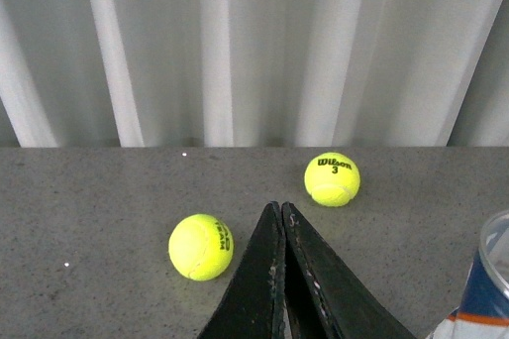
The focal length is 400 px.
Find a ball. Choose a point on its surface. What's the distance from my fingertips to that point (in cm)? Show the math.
Where the fingertips would meet: at (270, 218), depth ≈ 10.2 cm
Ball: at (200, 242), depth ≈ 39.1 cm
Forward = object depth - fingertip depth = 39.1 - 10.2 = 28.9 cm
Right of the fingertips ≈ -4.4 cm
Down from the fingertips ≈ 8.5 cm
Distance = √(forward² + right² + down²) = √(28.9² + (-4.4)² + 8.5²) = 30.4 cm
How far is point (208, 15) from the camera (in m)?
0.50
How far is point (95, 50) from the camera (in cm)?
54.4
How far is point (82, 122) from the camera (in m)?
0.62
